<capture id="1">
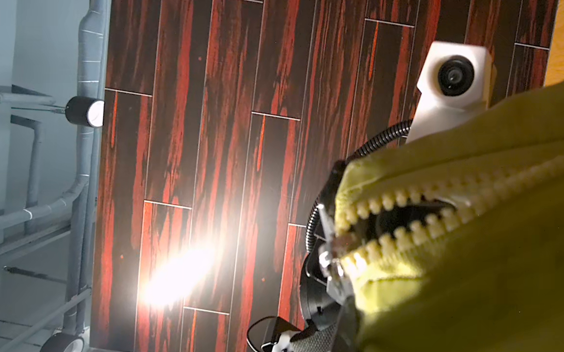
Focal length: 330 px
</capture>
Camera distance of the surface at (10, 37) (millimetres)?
2185
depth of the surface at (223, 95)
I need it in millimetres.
774
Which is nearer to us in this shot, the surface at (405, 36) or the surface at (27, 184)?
surface at (405, 36)
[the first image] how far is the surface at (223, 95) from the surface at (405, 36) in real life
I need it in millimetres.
430
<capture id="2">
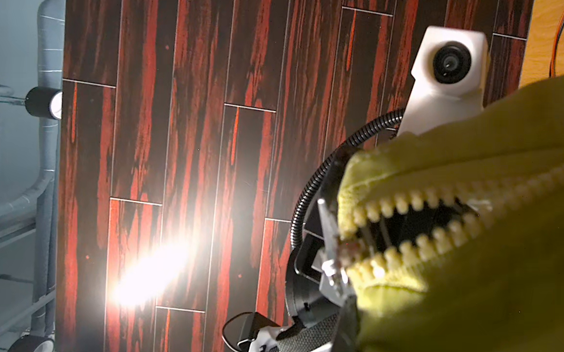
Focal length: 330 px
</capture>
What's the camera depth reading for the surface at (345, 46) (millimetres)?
665
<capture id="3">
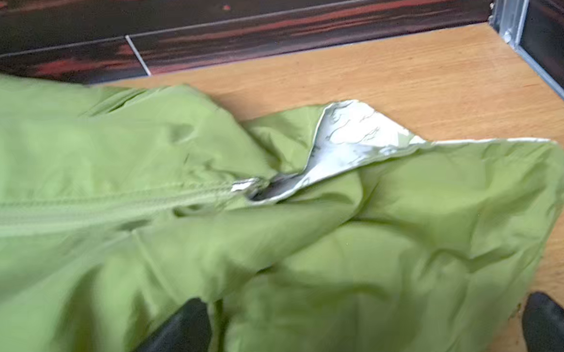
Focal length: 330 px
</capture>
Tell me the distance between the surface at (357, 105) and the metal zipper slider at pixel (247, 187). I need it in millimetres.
129
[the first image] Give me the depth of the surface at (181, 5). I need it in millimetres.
756
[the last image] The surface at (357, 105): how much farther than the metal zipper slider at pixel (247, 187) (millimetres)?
66
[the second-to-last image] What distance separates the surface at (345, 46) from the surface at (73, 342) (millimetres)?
895
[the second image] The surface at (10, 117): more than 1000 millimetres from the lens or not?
yes
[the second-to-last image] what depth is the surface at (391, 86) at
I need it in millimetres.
665
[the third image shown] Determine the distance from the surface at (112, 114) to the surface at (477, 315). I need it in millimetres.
305
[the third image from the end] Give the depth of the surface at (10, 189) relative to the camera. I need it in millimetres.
2490
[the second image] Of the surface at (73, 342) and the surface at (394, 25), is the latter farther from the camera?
no
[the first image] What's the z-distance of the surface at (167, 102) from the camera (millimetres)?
810
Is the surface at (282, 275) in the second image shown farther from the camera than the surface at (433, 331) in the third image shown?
yes
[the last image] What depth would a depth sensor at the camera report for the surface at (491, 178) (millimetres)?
166
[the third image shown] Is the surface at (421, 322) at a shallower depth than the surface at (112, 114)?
yes
